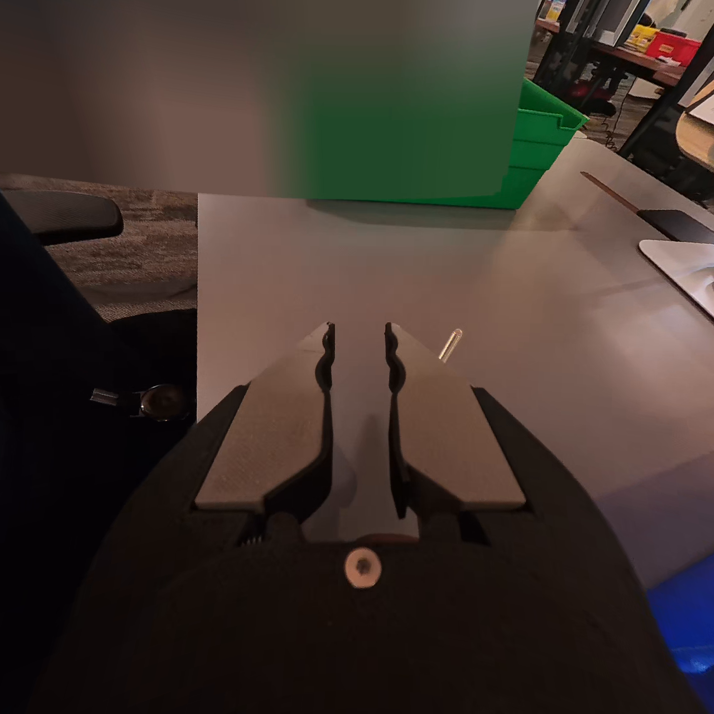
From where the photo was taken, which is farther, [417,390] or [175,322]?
[175,322]

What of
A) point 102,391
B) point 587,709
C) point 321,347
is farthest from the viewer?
point 102,391

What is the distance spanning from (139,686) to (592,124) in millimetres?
5121

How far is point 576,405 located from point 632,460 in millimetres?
45

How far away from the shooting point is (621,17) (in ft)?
2.319

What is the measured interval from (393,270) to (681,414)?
25.0 centimetres

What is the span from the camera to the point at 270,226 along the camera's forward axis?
0.958ft

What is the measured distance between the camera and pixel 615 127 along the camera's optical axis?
3.577m

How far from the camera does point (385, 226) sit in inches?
12.75

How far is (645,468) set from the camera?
0.199m

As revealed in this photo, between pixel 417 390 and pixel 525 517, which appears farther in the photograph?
pixel 417 390

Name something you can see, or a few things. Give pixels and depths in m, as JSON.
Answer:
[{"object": "thin silver bolt", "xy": [451, 345], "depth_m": 0.199}, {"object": "grey table", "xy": [512, 305], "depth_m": 0.278}, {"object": "chair armrest", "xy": [72, 215], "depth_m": 0.356}, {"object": "green bin", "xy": [544, 145], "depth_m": 0.319}]

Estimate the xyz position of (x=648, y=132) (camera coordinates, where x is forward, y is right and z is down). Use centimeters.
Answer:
(173.9, 167.6, -129.0)

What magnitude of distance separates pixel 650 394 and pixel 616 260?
197 millimetres

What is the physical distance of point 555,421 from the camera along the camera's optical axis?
21.1 centimetres

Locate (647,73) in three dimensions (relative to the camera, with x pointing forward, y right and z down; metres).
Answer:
(1.875, 1.808, -1.761)

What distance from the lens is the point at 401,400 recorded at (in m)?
0.089

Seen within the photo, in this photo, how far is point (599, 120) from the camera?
3481 millimetres
